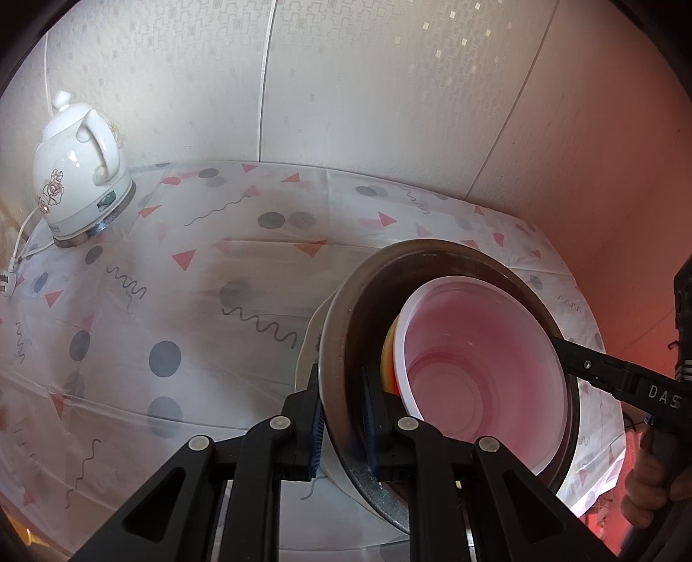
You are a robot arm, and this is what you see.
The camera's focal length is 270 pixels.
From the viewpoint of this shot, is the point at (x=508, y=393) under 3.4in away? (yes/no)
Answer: no
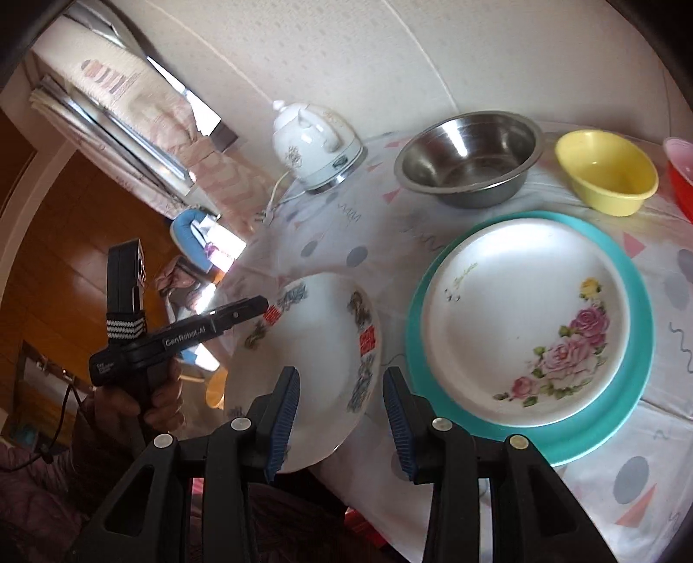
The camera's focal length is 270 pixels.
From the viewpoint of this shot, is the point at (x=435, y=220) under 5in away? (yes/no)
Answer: no
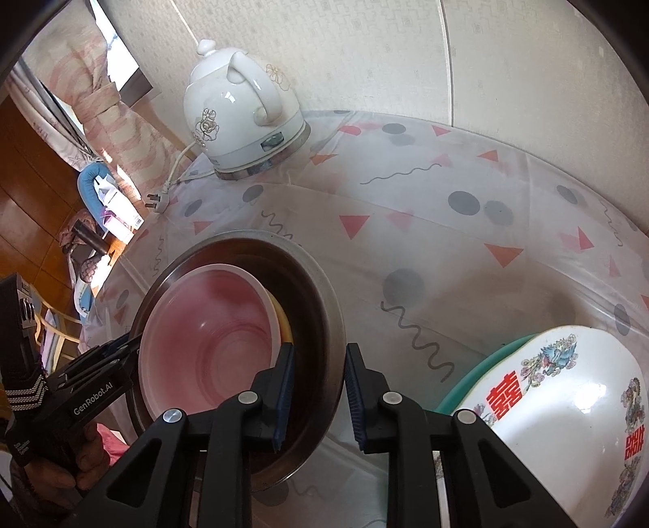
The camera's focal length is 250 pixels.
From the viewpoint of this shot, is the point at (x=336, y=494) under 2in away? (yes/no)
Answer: no
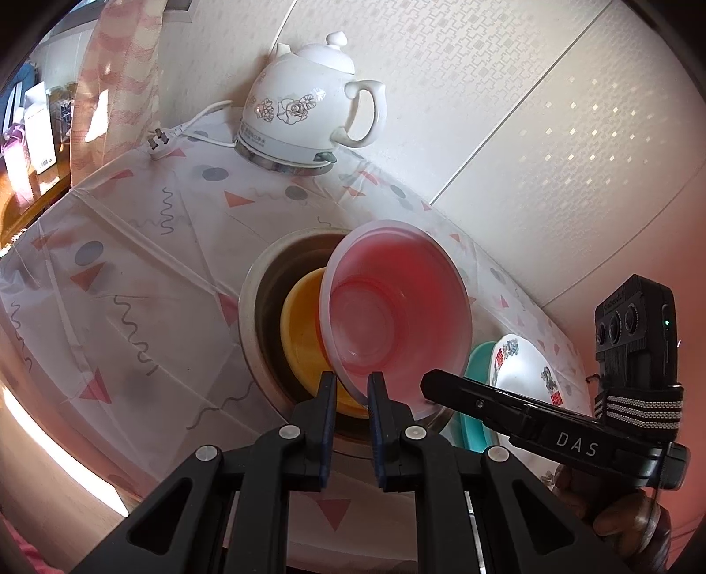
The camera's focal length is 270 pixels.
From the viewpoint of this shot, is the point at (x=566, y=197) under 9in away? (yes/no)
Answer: no
